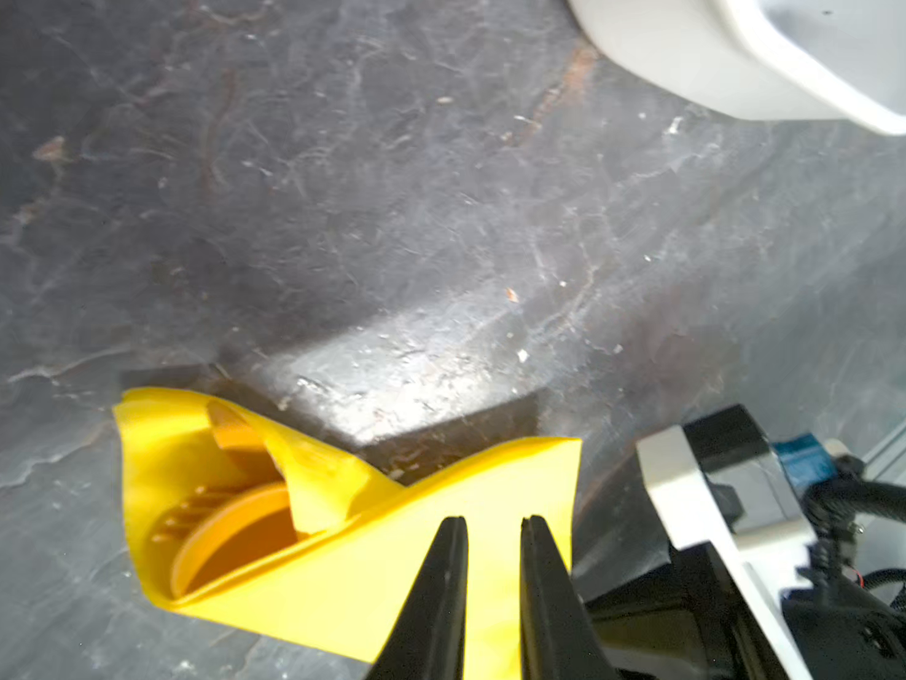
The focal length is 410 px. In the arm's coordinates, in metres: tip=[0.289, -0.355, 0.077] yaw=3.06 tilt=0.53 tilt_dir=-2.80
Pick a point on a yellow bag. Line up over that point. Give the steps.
Yellow bag: at (277, 540)
Where the gripper would land: (403, 414)
Error right in the picture ≈ -0.044 m
Error up in the picture ≈ -0.018 m
Picture right, in the arm's axes = (cos(yaw), sin(yaw)) = (cos(3.06), sin(3.06)) = (-0.997, 0.082)
Picture up, in the arm's axes = (-sin(yaw), cos(yaw)) = (-0.082, -0.997)
Move = error right × picture right + error up × picture up = -0.044 × (-0.997, 0.082) + (-0.018) × (-0.082, -0.997) = (0.045, 0.014) m
Goal = tip + move = (0.289, -0.355) + (0.045, 0.014) = (0.334, -0.341) m
Distance to move = √(0.045² + 0.014²) = 0.047 m
Lined up to begin with (within 0.02 m)? 0.047 ≥ 0.02, so no
